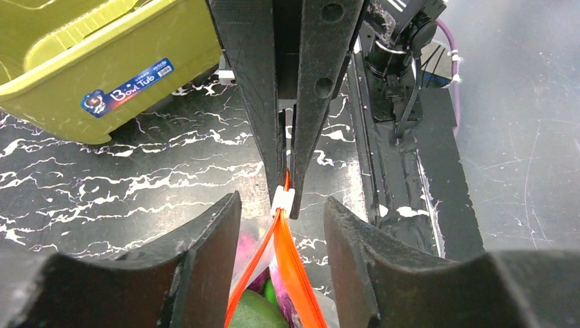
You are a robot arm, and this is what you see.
[request] Roughly how far is the spot at (354, 201) from the spot at (390, 169) in the actual scene?
[reply] 6.7 centimetres
[request] How far away does the spot at (205, 277) sit from the point where this was shot?
[reply] 8.9 centimetres
[request] Calculate the distance from the spot at (315, 180) to the spot at (205, 277).
[reply] 31.9 centimetres
[request] When you look at this picture and think about how far things are from the camera, which would you say is nearer, the spot at (306, 39) or the spot at (466, 24)?
[reply] the spot at (306, 39)
[request] Tell me the distance from the camera to the spot at (529, 86).
[reply] 42.7 centimetres
[request] how far away is the spot at (529, 86) from the spot at (306, 39)
[reply] 47.5 centimetres
[request] For this image, determine the depth of the spot at (354, 201).
[reply] 38.8 centimetres
